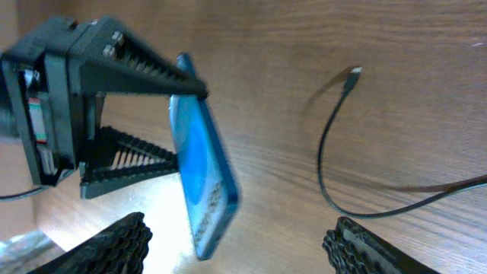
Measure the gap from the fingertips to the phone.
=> ~5.0 cm
